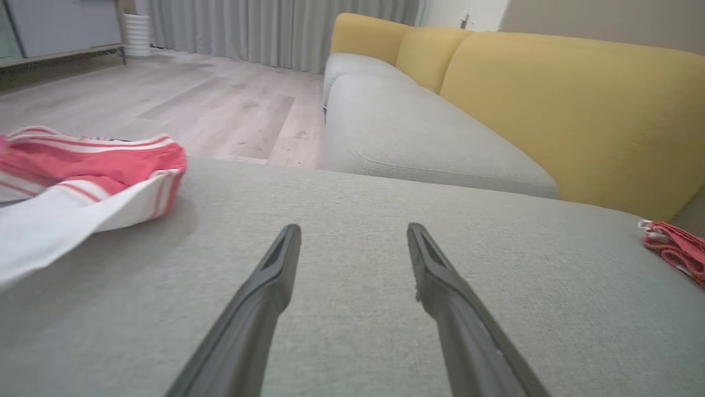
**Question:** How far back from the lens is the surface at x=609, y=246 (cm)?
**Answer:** 34.9

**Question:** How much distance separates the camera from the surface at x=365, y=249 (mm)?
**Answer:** 259

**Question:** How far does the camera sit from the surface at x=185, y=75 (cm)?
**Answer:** 222.3

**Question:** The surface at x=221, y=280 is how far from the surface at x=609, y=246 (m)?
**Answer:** 0.469

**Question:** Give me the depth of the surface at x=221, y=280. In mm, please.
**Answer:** 206

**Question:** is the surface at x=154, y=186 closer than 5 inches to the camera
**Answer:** no

